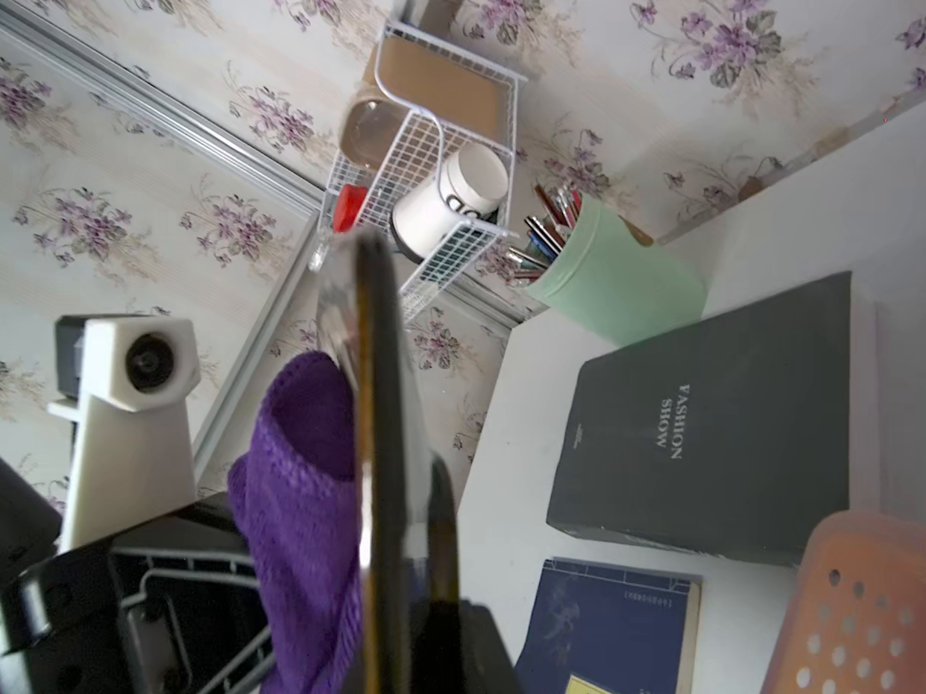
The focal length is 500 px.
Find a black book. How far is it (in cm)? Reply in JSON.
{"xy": [720, 437], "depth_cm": 36.7}
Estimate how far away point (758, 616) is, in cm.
32.9
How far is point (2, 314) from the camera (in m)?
0.674
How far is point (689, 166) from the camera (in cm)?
56.5
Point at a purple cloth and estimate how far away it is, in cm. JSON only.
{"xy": [312, 577], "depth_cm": 13.7}
